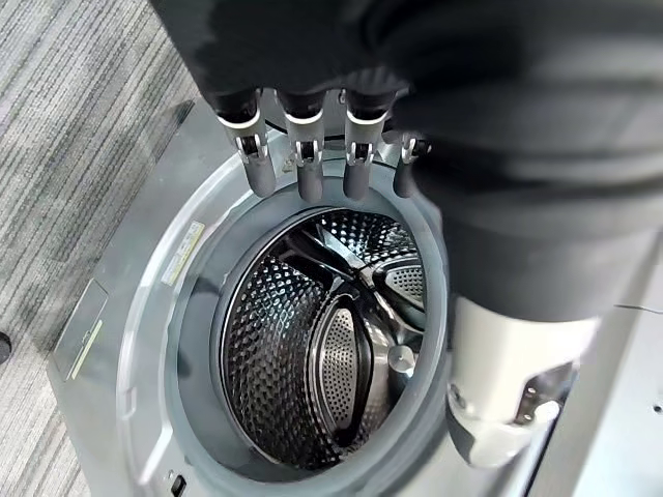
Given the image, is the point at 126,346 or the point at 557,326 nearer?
the point at 557,326

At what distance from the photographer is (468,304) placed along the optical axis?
7.2cm

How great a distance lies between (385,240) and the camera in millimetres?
712

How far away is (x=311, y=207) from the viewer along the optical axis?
39.3 cm

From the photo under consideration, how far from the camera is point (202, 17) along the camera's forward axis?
6.6 centimetres

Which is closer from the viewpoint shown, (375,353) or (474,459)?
(474,459)

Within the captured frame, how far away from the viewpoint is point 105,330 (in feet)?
1.448

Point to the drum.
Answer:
(322, 351)

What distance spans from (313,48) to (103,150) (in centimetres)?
61.1

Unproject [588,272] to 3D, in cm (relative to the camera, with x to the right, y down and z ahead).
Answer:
(4.3, 0.1, 5.6)

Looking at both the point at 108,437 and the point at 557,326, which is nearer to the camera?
the point at 557,326

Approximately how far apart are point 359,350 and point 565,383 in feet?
2.187

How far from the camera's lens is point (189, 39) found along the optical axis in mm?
73

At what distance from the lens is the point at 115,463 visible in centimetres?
35.0

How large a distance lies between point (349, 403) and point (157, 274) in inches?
18.79

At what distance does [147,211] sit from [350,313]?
1.488 feet

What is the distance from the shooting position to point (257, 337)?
0.574 meters

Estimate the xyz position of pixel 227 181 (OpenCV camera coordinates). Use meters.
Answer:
(-0.149, -0.117, 0.429)
